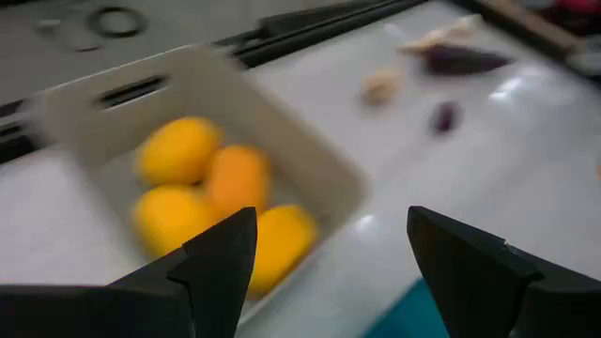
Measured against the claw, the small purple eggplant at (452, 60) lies right.
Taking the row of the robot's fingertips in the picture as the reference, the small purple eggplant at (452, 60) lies above it.
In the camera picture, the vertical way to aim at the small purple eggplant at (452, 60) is up.
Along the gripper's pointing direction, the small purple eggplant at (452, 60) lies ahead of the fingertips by 14.7 in.
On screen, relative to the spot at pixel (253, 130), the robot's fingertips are lower.
